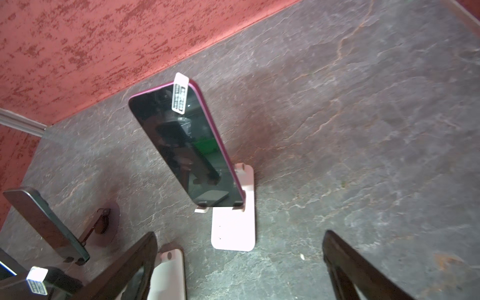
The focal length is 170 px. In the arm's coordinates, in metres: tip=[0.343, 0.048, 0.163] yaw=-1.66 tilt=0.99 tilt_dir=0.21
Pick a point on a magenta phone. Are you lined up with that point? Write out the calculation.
Magenta phone: pixel (184, 136)
Spot straight below the gripper: (283, 236)
Error right in the image ≈ -0.054 m
Error up in the image ≈ 0.078 m
Image right, in the arm's axes = (cos(yaw), sin(yaw)) = (cos(-1.66), sin(-1.66)) = (-0.089, -0.996)
Image up, in the arm's axes = (-sin(yaw), cos(yaw)) = (0.996, -0.089)
Move = error right · image right + error up · image up = -0.054 · (-0.089, -0.996) + 0.078 · (0.996, -0.089) = (0.082, 0.047) m
Goal = tip + move = (0.343, 0.048) + (0.082, 0.047) = (0.425, 0.095) m
Length of the move = √(0.082² + 0.047²) = 0.095 m
Lined up (within 0.02 m)? 0.095 ≥ 0.02, so no
